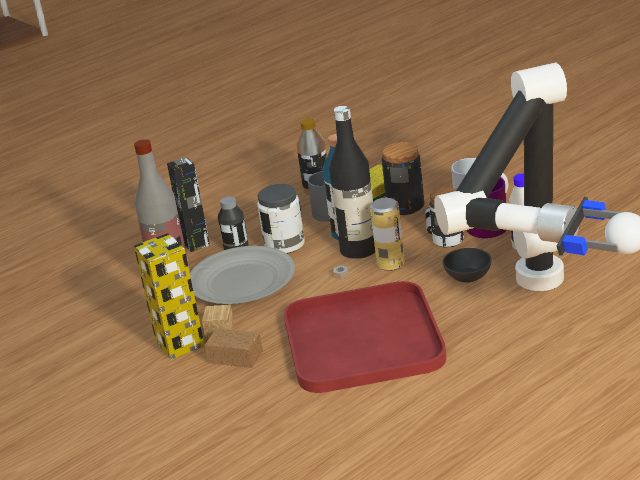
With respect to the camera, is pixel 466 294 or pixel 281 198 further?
pixel 281 198

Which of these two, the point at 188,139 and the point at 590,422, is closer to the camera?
the point at 590,422

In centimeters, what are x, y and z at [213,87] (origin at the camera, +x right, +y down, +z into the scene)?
(-28.2, -40.3, 320.9)

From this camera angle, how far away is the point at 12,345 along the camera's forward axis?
224.0 centimetres

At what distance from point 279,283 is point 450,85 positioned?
3.163ft

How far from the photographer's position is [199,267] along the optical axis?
2369mm

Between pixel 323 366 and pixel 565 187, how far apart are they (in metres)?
0.743

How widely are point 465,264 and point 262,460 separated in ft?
2.024

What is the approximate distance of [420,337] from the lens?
6.881 ft

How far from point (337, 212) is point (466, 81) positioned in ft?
2.816

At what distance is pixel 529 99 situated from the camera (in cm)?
196.8

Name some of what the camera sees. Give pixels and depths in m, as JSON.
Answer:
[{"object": "bottle", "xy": [232, 224], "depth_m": 2.405}, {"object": "ball", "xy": [624, 232], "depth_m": 1.769}]

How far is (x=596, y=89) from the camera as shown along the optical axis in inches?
114.22

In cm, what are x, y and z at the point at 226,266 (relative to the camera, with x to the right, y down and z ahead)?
(-18.4, 5.2, 238.1)

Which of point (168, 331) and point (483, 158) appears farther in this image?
point (168, 331)

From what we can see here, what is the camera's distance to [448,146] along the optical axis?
8.968 ft

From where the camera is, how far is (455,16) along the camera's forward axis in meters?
3.447

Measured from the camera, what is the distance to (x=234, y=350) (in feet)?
6.814
